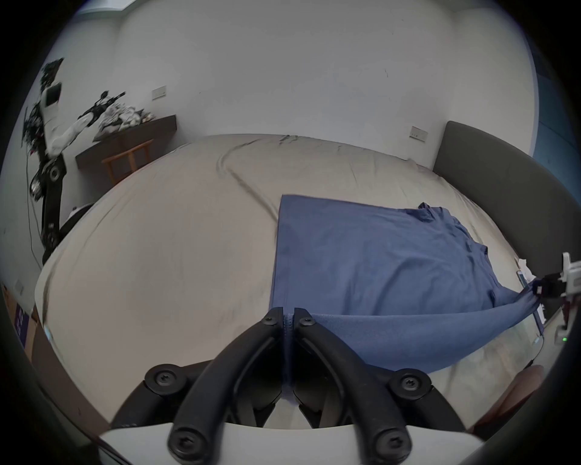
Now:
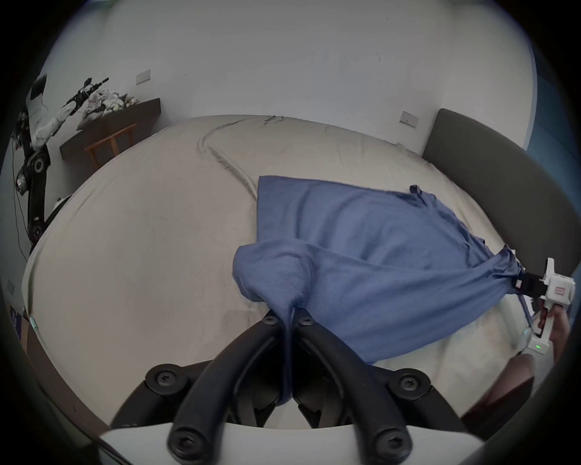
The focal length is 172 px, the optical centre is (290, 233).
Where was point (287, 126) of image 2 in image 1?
[301, 146]
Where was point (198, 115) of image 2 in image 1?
[214, 133]
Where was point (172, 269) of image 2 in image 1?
[201, 289]
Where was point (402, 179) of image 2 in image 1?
[413, 197]
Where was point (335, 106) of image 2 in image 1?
[346, 124]
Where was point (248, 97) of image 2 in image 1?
[262, 116]
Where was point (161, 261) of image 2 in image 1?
[189, 281]
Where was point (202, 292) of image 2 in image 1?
[231, 311]
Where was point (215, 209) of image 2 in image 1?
[240, 232]
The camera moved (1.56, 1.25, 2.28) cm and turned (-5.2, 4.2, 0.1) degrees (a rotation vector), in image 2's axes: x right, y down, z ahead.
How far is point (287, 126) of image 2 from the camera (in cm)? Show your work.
In image 1: (301, 146)
Lens distortion: too large to triangulate
Estimated depth ≈ 83.6 cm
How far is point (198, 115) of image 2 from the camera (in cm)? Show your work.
In image 1: (214, 133)
Lens distortion: too large to triangulate
Estimated depth ≈ 99.6 cm
